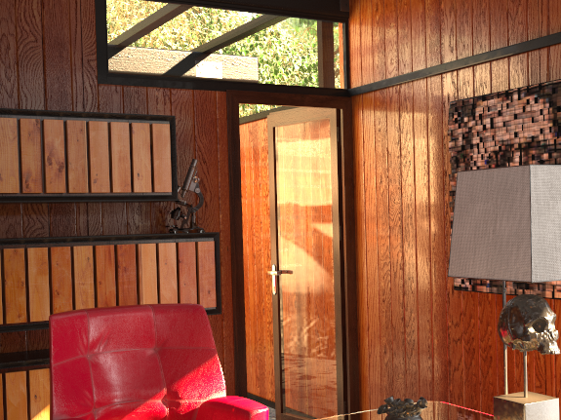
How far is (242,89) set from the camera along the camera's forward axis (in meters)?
4.54

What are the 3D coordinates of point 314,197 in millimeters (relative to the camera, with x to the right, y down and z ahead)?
(200, -73, 5035)

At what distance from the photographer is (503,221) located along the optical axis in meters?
2.05

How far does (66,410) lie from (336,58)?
2.66 metres

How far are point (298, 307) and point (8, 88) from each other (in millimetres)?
2080

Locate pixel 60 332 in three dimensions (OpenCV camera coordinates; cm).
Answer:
(-73, 41, 293)

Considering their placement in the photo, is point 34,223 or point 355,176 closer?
point 34,223

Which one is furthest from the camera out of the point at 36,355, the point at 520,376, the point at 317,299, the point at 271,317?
the point at 271,317

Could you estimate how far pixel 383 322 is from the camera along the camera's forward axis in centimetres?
457

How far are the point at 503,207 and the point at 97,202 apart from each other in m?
2.39

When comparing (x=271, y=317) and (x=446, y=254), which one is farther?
(x=271, y=317)

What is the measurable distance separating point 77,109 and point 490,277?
2.61 m

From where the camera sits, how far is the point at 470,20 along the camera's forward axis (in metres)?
3.89

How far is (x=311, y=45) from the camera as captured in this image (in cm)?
475

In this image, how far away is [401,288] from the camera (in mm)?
4415

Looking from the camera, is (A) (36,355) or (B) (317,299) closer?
(A) (36,355)

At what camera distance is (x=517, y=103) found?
3529 millimetres

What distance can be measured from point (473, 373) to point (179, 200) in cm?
159

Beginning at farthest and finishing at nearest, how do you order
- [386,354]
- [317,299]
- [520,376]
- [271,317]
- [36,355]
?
[271,317], [317,299], [386,354], [36,355], [520,376]

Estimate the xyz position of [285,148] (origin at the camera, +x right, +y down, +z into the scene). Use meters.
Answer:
(0.03, -0.37, 5.25)

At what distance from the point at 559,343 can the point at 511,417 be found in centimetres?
138

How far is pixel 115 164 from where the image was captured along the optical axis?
12.8ft

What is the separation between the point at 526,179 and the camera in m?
1.99
